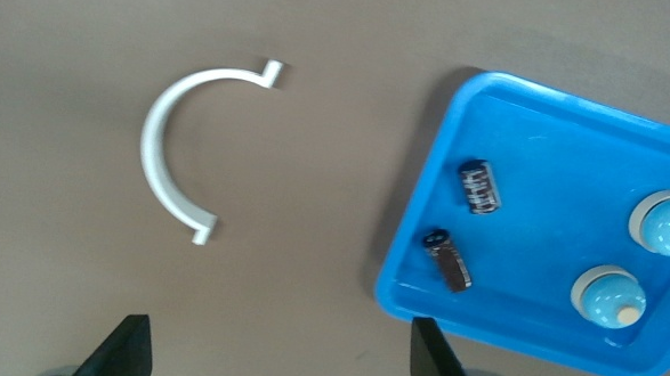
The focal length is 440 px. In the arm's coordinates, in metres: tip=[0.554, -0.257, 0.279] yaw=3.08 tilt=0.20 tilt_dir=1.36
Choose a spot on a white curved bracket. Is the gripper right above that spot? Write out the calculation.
White curved bracket: pixel (202, 220)
Going straight down, the gripper lands at: (306, 153)
Offset right in the picture ≈ -0.104 m
Offset up in the picture ≈ -0.065 m
Picture right, in the arm's axes = (cos(yaw), sin(yaw)) = (cos(3.08), sin(3.08)) = (-0.998, 0.062)
Picture up, in the arm's axes = (-sin(yaw), cos(yaw)) = (-0.062, -0.998)
Move = offset right × picture right + offset up × picture up = -0.104 × (-0.998, 0.062) + (-0.065) × (-0.062, -0.998) = (0.108, 0.058) m
Goal = tip + move = (0.554, -0.257) + (0.108, 0.058) = (0.662, -0.199) m
Length of the move = √(0.108² + 0.058²) = 0.123 m
Lined up (within 0.02 m)? 0.123 ≥ 0.02, so no
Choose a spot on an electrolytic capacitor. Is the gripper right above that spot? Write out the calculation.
Electrolytic capacitor: pixel (440, 247)
Going straight down, the gripper lands at: (306, 153)
Offset right in the picture ≈ 0.131 m
Offset up in the picture ≈ -0.089 m
Picture right, in the arm's axes = (cos(yaw), sin(yaw)) = (cos(3.08), sin(3.08)) = (-0.998, 0.062)
Picture up, in the arm's axes = (-sin(yaw), cos(yaw)) = (-0.062, -0.998)
Move = offset right × picture right + offset up × picture up = 0.131 × (-0.998, 0.062) + (-0.089) × (-0.062, -0.998) = (-0.125, 0.097) m
Goal = tip + move = (0.554, -0.257) + (-0.125, 0.097) = (0.429, -0.160) m
Length of the move = √((-0.125)² + 0.097²) = 0.158 m
Lined up (within 0.02 m)? 0.158 ≥ 0.02, so no
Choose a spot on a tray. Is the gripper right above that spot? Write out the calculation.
Tray: pixel (574, 162)
Going straight down, the gripper lands at: (306, 153)
Offset right in the picture ≈ 0.263 m
Offset up in the picture ≈ -0.010 m
Picture right, in the arm's axes = (cos(yaw), sin(yaw)) = (cos(3.08), sin(3.08)) = (-0.998, 0.062)
Picture up, in the arm's axes = (-sin(yaw), cos(yaw)) = (-0.062, -0.998)
Move = offset right × picture right + offset up × picture up = 0.263 × (-0.998, 0.062) + (-0.010) × (-0.062, -0.998) = (-0.262, 0.026) m
Goal = tip + move = (0.554, -0.257) + (-0.262, 0.026) = (0.292, -0.231) m
Length of the move = √((-0.262)² + 0.026²) = 0.263 m
Lined up (within 0.02 m)? 0.263 ≥ 0.02, so no
